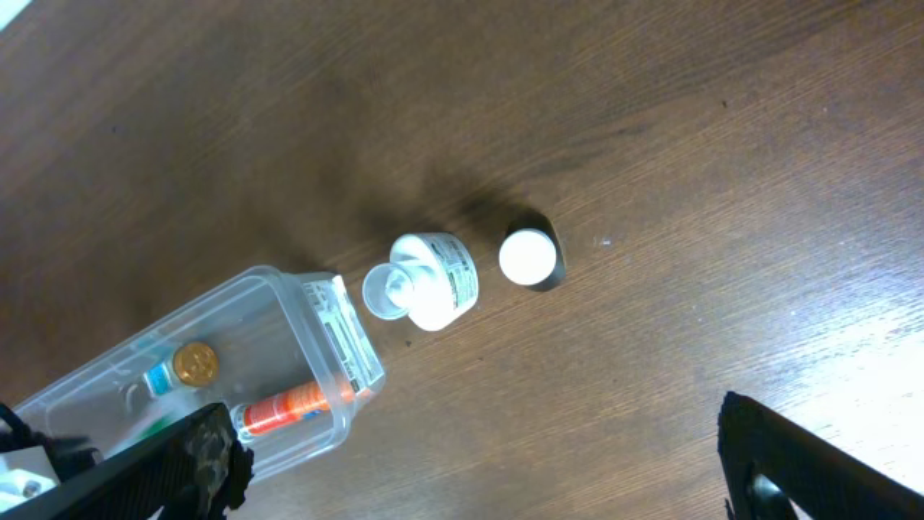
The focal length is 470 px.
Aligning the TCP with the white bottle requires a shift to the left.
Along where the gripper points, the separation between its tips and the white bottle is 7 inches.
